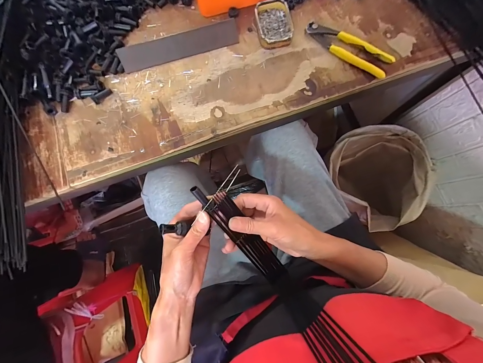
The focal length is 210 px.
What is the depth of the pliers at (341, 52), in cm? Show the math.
Opposite edges: (305, 31), (386, 74)
Real size parallel to the image plane ≈ 16.5 cm
Size in the image = sqrt((386 - 305)^2 + (74 - 31)^2) = 92 px
Depth = focal length * real size / size in the image = 210 * 16.5 / 92 = 37.7 cm
